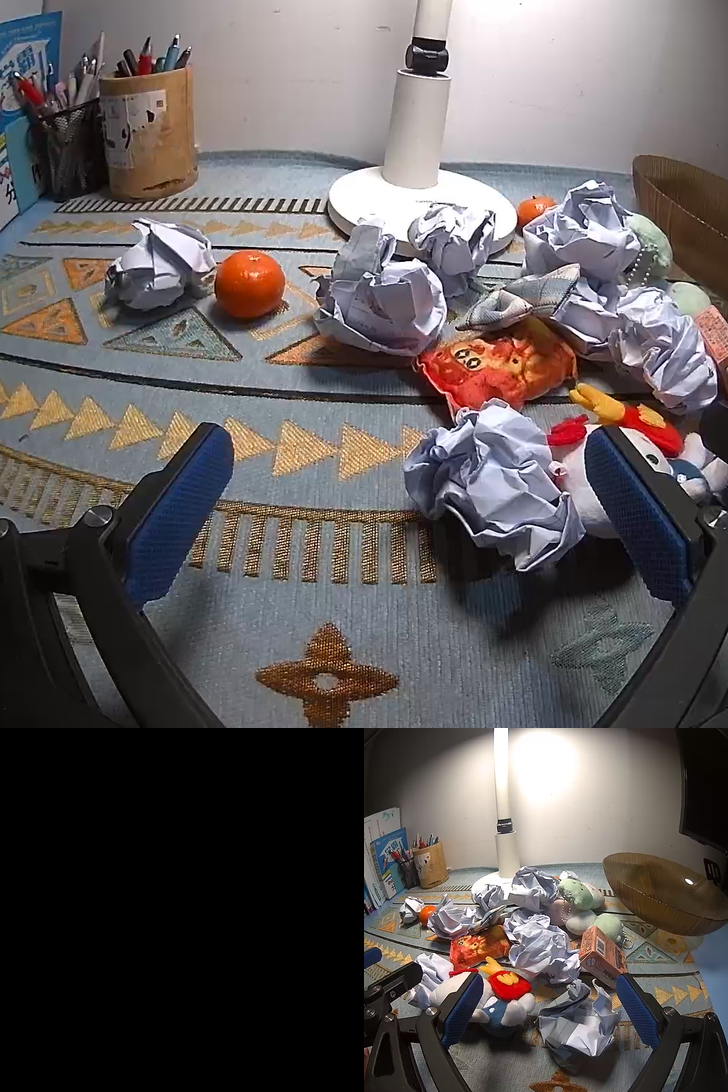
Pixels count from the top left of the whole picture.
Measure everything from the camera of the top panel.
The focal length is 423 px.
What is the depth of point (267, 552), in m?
0.128
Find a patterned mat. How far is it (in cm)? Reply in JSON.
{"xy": [67, 397], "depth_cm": 16.1}
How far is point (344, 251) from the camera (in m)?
0.200
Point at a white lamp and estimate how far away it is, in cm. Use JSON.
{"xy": [418, 190], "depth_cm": 35.4}
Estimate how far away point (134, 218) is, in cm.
30.8
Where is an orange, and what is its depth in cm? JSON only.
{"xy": [249, 283], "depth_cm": 21.1}
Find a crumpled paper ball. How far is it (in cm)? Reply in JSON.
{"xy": [494, 486], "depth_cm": 11.8}
